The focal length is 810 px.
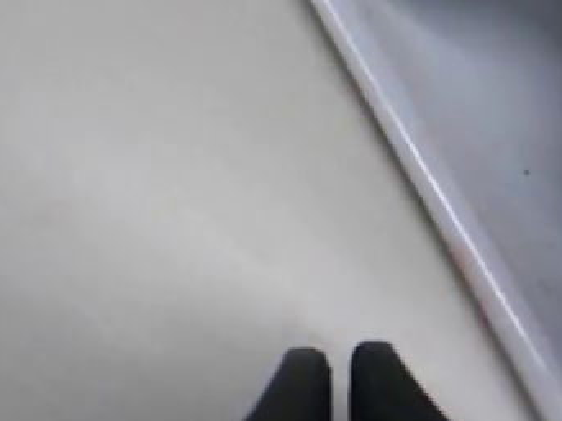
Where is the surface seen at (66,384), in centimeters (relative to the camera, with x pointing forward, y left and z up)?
(15.6, 4.1, -3.3)

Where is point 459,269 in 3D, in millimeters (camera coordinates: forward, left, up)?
(160, -36, -12)

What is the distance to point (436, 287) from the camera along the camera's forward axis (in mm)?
159

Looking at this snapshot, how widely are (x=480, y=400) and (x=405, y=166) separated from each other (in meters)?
0.05

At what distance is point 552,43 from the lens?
0.17 meters

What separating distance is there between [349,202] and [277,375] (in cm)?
6.5

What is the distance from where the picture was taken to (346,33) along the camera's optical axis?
16.7cm

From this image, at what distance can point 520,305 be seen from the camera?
155 mm

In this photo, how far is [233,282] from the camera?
160 millimetres

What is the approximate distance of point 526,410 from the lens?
154 mm

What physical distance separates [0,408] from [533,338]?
102 mm

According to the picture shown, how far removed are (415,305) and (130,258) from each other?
0.06m

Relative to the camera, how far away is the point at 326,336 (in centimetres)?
15.8

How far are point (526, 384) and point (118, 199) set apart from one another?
0.09m

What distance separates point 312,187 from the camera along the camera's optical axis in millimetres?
164

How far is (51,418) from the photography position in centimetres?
15.5

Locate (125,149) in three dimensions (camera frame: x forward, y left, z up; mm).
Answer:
(166, 32, 12)

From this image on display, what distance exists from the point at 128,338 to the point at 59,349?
0.52 inches
